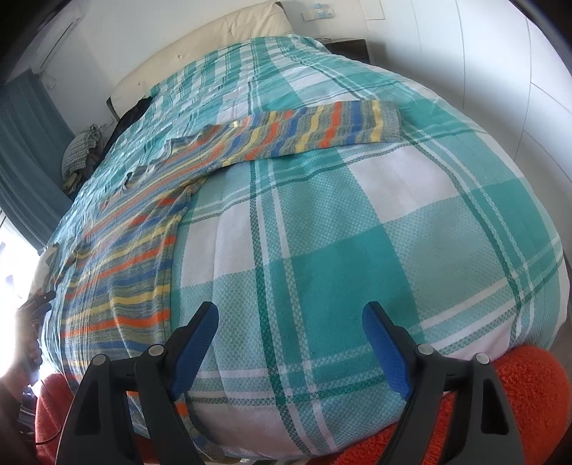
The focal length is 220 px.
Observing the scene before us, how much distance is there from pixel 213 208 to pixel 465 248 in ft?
0.75

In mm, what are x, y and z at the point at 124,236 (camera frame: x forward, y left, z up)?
(259, 244, 15)

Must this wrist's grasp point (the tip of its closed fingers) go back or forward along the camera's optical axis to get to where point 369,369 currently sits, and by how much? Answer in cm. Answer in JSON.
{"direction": "back", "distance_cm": 2.4}

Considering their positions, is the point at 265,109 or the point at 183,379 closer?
the point at 183,379

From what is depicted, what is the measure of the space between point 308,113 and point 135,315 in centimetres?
32.6

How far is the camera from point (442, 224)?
12.7 centimetres

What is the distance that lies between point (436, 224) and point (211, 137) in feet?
1.19

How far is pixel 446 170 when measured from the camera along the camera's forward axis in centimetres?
14.6

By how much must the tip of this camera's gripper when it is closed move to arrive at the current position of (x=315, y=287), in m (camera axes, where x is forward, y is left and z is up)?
(0.010, -0.015, 0.010)

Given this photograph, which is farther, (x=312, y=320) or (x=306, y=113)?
(x=306, y=113)

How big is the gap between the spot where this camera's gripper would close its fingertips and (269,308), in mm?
19

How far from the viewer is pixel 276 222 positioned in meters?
0.18

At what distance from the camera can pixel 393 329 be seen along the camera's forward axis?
0.08 metres

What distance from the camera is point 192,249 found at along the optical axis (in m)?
0.20

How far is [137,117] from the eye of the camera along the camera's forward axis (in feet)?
3.61

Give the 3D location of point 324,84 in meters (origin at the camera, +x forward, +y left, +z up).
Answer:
(0.316, -0.061, 0.290)

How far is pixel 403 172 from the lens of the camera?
16.2 centimetres

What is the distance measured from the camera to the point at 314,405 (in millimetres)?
107

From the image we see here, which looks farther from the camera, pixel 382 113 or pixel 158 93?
pixel 158 93

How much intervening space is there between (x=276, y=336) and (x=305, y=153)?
0.18 metres

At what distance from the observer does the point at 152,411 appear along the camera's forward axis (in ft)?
0.13

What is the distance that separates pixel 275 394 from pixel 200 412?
0.224 ft

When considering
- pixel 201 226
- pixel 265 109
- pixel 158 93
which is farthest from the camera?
pixel 158 93

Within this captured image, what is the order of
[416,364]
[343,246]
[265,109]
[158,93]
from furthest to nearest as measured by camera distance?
[158,93], [265,109], [343,246], [416,364]

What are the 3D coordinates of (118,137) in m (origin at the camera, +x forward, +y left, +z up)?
(1.186, 1.362, 0.857)

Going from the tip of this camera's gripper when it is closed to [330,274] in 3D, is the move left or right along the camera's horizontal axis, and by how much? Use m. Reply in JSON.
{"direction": "right", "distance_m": 0.025}

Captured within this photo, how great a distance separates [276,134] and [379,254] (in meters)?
0.21
